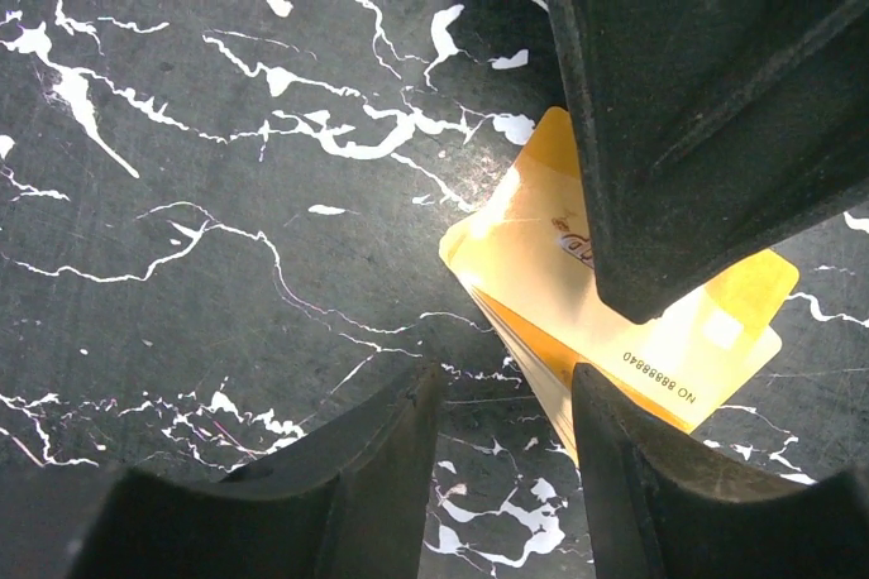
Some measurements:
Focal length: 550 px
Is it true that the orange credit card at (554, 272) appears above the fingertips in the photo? Yes.
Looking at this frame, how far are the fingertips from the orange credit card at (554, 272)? Distance is 1.2 in.
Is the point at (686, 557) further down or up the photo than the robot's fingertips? The point at (686, 557) is further down in the photo.
